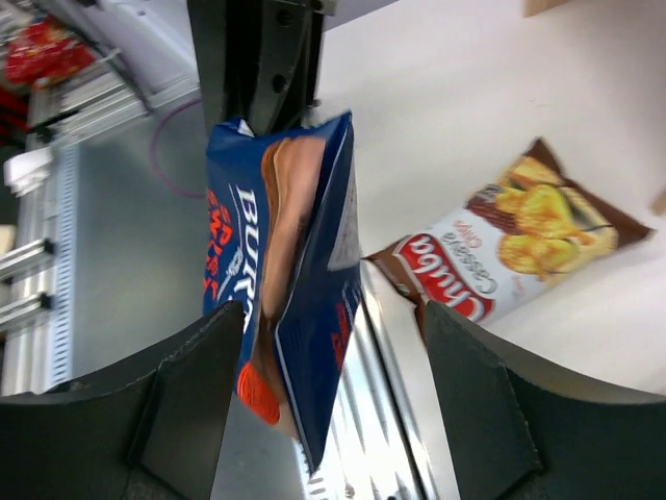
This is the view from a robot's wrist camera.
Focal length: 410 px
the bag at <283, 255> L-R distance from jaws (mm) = 16 to the left
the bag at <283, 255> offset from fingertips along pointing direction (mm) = 7
